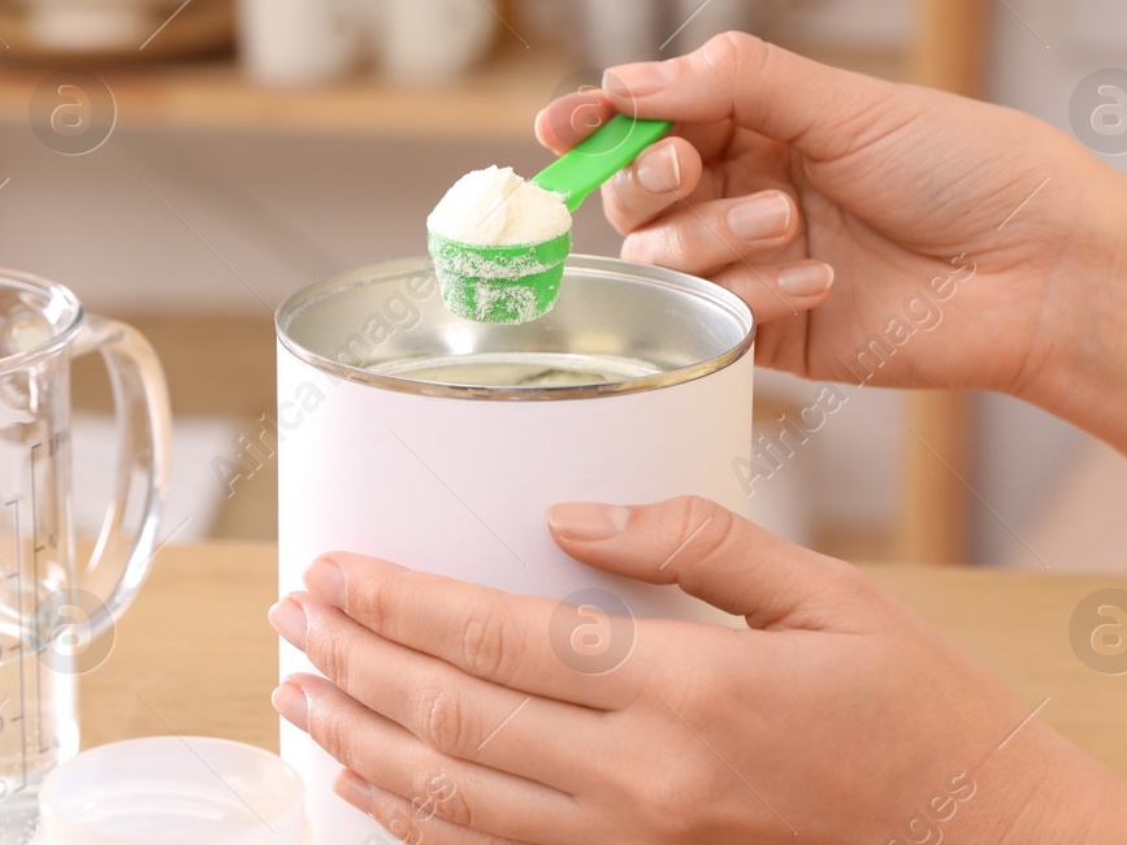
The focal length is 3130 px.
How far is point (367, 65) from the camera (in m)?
1.98
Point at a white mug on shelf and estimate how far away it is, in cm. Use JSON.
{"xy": [436, 11], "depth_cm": 189.3}
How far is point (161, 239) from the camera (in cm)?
227.4
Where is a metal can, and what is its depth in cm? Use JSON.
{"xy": [481, 514], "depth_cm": 79.7}
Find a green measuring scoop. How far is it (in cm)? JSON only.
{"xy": [537, 261], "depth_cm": 85.9}
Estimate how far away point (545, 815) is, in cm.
80.2
